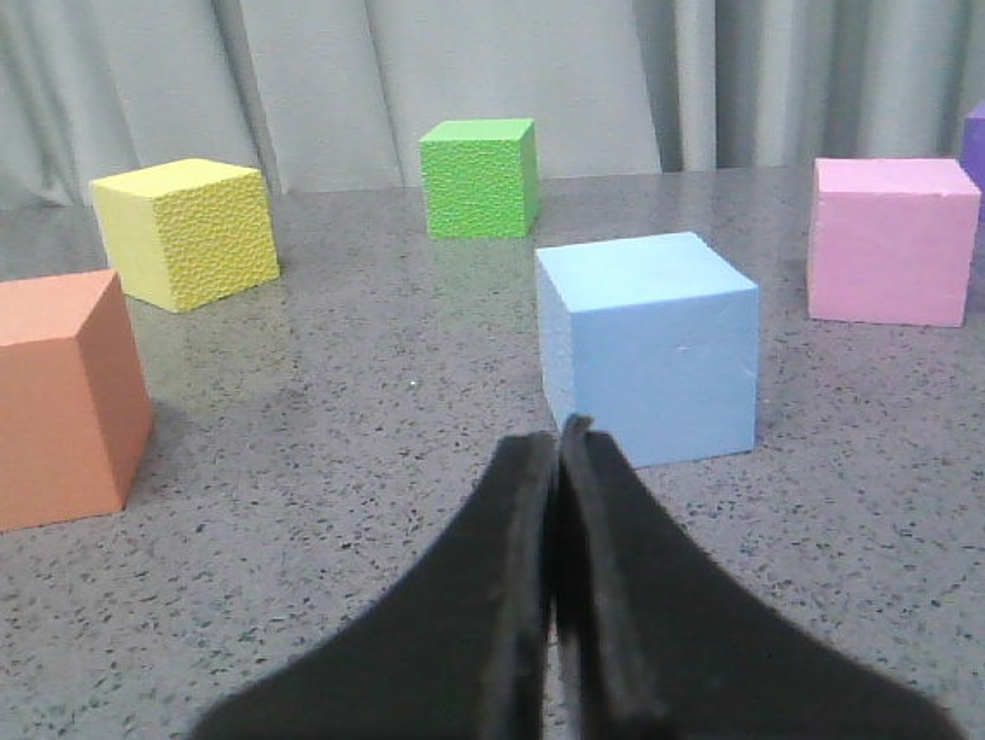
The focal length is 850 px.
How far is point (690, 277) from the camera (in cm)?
27.7
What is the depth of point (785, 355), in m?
0.352
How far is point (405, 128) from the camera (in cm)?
63.5
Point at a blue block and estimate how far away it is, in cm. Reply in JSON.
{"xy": [650, 322], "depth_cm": 26.2}
